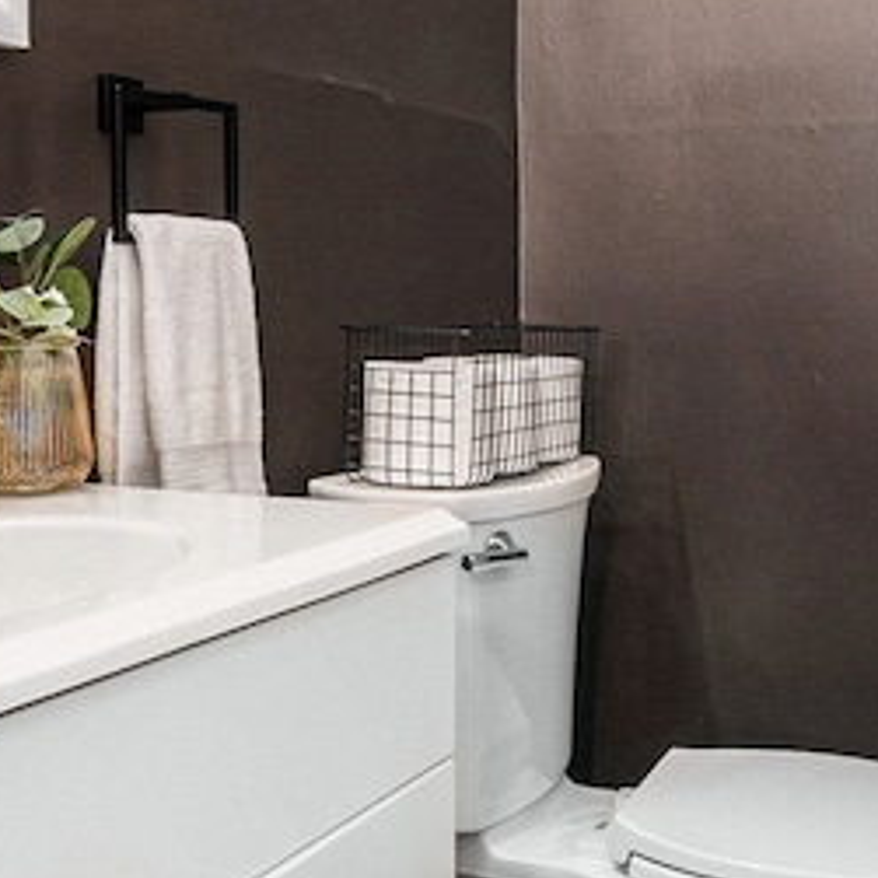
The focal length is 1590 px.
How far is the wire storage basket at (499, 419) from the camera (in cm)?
168.8
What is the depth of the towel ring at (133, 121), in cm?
147.9
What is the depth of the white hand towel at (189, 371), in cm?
144.7
